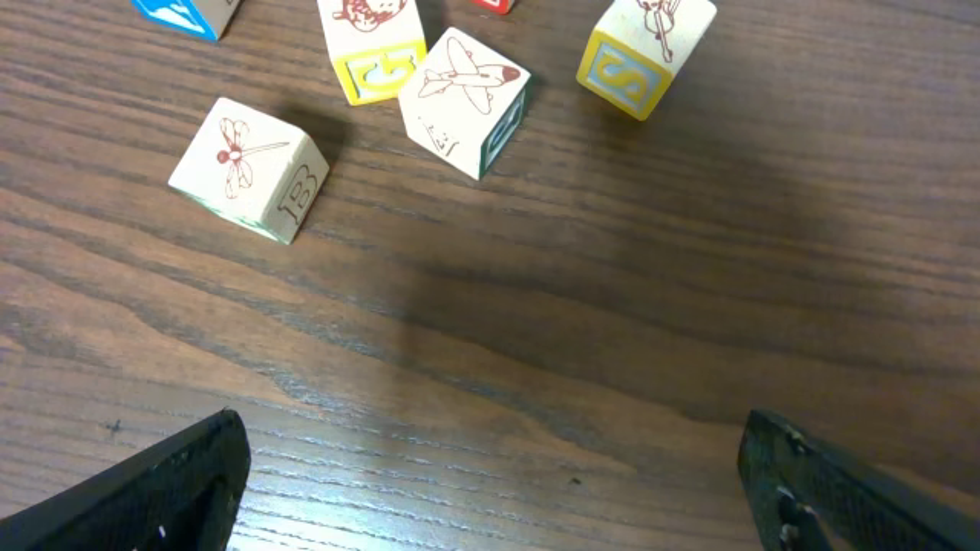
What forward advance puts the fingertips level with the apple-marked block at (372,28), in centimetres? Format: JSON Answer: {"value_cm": 9.9}
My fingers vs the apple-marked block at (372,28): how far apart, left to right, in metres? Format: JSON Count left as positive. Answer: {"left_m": 0.036}
